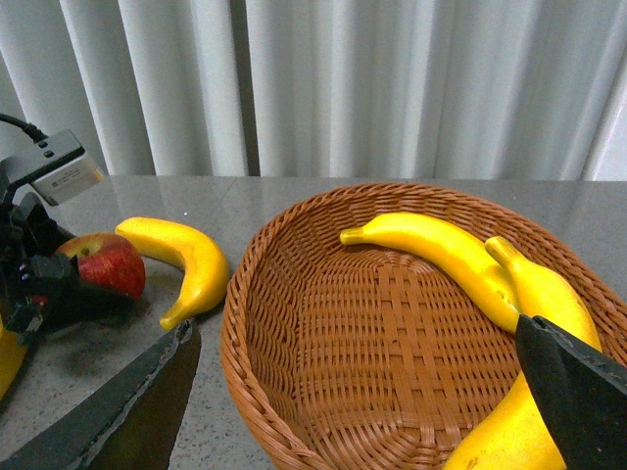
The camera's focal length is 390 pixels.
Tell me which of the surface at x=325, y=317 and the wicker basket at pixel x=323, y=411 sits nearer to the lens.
From the camera's viewpoint, the closer of the surface at x=325, y=317 and the wicker basket at pixel x=323, y=411 is the wicker basket at pixel x=323, y=411.
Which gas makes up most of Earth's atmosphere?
Nitrogen
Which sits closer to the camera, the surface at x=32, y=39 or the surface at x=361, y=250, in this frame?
In the comparison between the surface at x=32, y=39 and the surface at x=361, y=250, the closer to the camera is the surface at x=361, y=250.
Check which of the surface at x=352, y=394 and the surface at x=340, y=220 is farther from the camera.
Of the surface at x=352, y=394 and the surface at x=340, y=220, the one with the larger depth is the surface at x=340, y=220.
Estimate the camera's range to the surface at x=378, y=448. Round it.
The camera is separated from the surface at x=378, y=448 by 22 centimetres.
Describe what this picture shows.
A robot's gripper is over a grey tabletop with fruit and a large woven container on it, in front of a pale curtain.
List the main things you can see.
Bananas, an apple, a wicker basket, a curtain, a tabletop, black robot parts
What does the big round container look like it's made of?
It looks like it's made of woven wicker.
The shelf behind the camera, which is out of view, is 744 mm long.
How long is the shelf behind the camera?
The shelf is 744 mm long.
